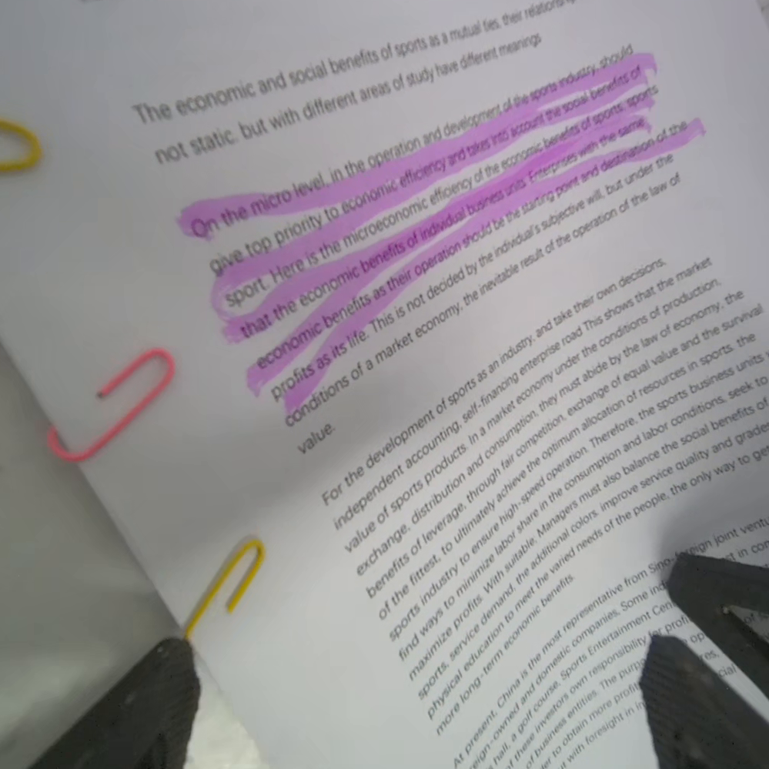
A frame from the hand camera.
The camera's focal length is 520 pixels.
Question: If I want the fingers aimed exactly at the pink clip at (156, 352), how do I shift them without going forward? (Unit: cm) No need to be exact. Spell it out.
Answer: Left by four centimetres, then up by five centimetres.

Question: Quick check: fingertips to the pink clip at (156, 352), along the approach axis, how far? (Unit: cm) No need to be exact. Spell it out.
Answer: Two centimetres.

